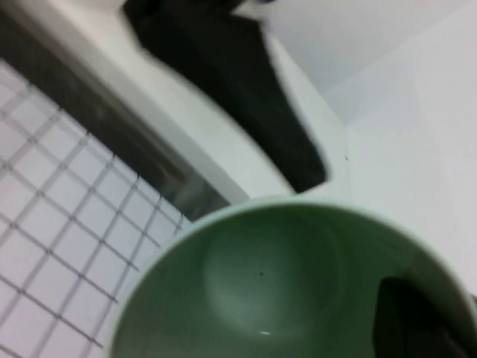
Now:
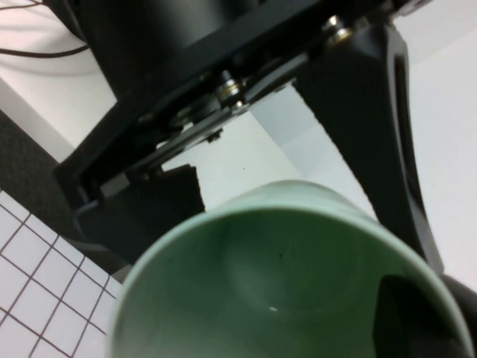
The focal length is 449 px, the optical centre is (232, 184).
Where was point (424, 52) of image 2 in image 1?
out of view
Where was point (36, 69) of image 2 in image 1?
out of view
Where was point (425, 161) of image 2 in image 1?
[462, 101]
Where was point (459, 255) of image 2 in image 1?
out of view
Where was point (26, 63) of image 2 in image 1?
out of view
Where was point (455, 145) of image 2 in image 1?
out of view
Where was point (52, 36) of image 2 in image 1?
out of view
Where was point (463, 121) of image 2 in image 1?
out of view
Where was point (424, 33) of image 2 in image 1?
out of view
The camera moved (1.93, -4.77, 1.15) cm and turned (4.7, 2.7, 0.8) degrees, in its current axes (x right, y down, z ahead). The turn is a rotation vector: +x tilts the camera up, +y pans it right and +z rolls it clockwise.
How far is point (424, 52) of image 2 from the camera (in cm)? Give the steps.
Match in image 1: out of view, so can't triangulate
Depth by eye: about 107.2 cm
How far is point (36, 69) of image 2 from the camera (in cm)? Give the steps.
Match in image 1: out of view, so can't triangulate
Depth by eye: about 58.8 cm
